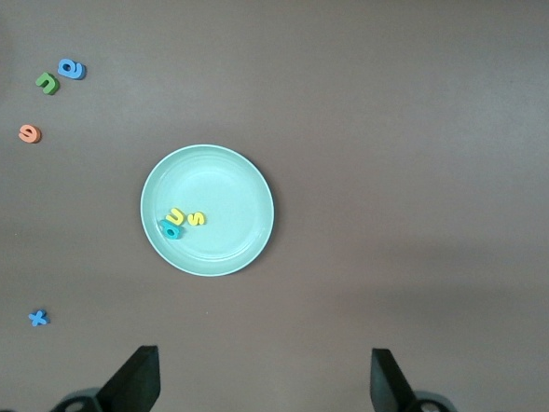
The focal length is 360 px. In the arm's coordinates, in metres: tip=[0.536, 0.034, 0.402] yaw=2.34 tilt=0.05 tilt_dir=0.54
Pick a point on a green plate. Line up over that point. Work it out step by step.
Green plate: at (229, 182)
Where the gripper would land: (285, 221)
Offset right in the picture ~ -0.084 m
Offset up in the picture ~ 0.061 m
Picture right, in the arm's axes = (cos(yaw), sin(yaw)) = (cos(2.34), sin(2.34)) = (-0.696, 0.718)
Picture up, in the arm's axes = (-sin(yaw), cos(yaw)) = (-0.718, -0.696)
Move = offset right * picture right + offset up * picture up = -0.084 * (-0.696, 0.718) + 0.061 * (-0.718, -0.696) = (0.015, -0.103) m
Target = tip + move = (0.536, 0.034) + (0.015, -0.103) = (0.551, -0.069) m
Length of the move = sqrt(0.015**2 + (-0.103)**2) = 0.104 m
Lined up before the move (within 0.02 m)? 0.104 >= 0.02, so no
